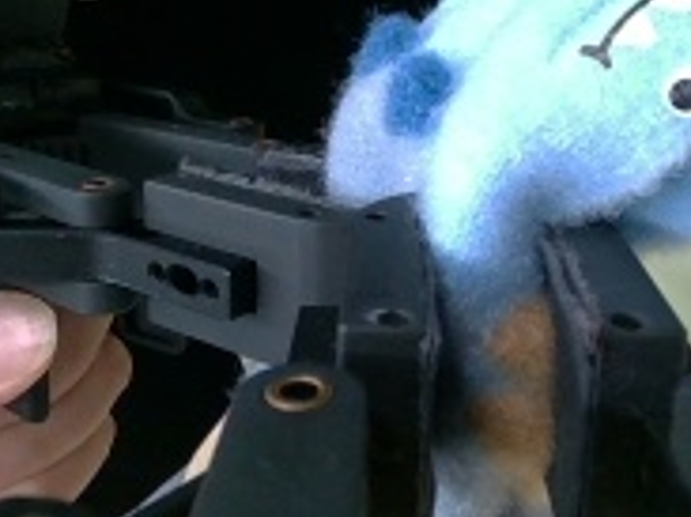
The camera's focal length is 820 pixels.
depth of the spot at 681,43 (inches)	3
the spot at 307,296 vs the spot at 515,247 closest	spot at 515,247
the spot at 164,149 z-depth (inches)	7
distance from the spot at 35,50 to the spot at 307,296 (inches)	4
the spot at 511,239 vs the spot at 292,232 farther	spot at 292,232
